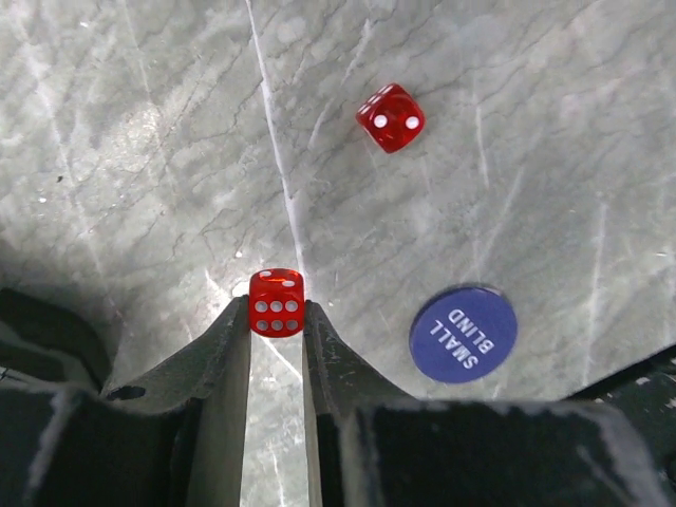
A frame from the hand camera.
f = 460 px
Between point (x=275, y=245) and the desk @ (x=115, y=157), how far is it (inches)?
Somewhere around 2.7 inches.
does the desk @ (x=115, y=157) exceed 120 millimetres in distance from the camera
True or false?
True.
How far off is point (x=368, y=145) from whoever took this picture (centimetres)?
It's 17.1 centimetres away.
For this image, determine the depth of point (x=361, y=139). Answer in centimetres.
Maybe 17.0 centimetres.
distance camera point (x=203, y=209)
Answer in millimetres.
I'd estimate 171 millimetres.
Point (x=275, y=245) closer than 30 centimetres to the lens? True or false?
True.
